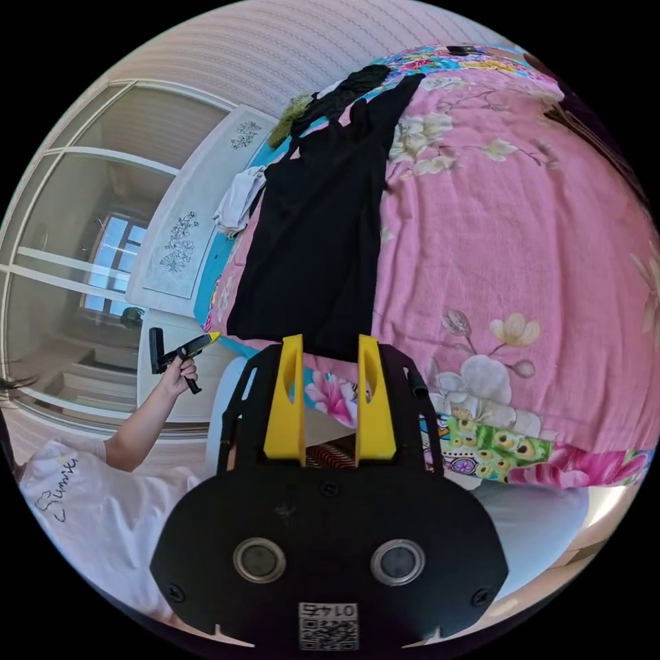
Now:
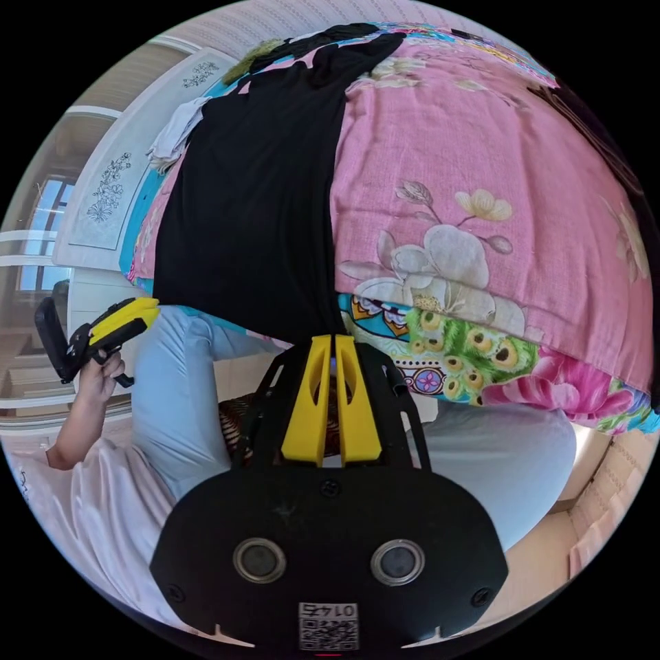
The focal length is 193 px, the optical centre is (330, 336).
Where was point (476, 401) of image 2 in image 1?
[503, 479]
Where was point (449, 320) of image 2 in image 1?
[479, 426]
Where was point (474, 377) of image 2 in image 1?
[501, 463]
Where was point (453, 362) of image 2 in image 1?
[484, 454]
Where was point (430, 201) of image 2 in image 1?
[469, 332]
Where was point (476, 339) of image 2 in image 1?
[501, 439]
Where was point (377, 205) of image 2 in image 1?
[425, 334]
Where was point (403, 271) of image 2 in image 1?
[444, 389]
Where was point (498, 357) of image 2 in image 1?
[519, 451]
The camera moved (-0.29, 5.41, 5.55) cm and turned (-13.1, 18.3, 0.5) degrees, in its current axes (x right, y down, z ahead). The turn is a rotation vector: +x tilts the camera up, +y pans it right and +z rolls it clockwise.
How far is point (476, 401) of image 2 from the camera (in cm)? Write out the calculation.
Same point in image 1: (503, 479)
Lens distortion: too large to triangulate
Depth: about 15.0 cm
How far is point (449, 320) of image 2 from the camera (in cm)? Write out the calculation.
Same point in image 1: (479, 426)
Lens distortion: too large to triangulate
Depth: about 12.3 cm
